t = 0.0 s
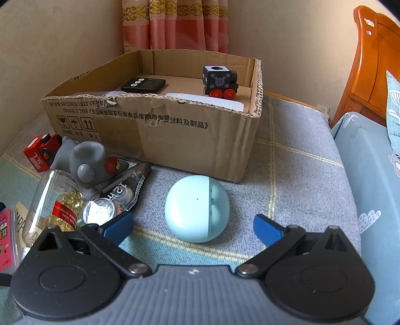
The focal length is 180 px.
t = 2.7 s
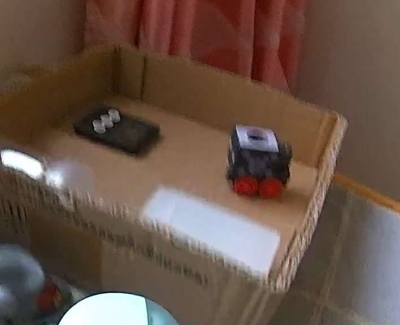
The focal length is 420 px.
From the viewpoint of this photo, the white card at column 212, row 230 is 24.1 centimeters away.
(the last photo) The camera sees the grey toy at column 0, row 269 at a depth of 19.8 centimeters.
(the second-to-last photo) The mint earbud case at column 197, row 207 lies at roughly 12.7 centimeters from the camera.
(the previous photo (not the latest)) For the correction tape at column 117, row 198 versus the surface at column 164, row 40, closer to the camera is the correction tape at column 117, row 198.
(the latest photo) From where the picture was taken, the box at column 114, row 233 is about 21.2 centimeters away.
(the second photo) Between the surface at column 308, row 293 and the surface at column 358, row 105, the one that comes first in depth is the surface at column 308, row 293.
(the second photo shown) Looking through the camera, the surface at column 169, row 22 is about 56.8 centimeters away.
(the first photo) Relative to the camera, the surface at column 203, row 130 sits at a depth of 14.0 centimeters.
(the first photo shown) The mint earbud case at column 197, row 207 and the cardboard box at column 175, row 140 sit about 6.1 centimeters from each other.
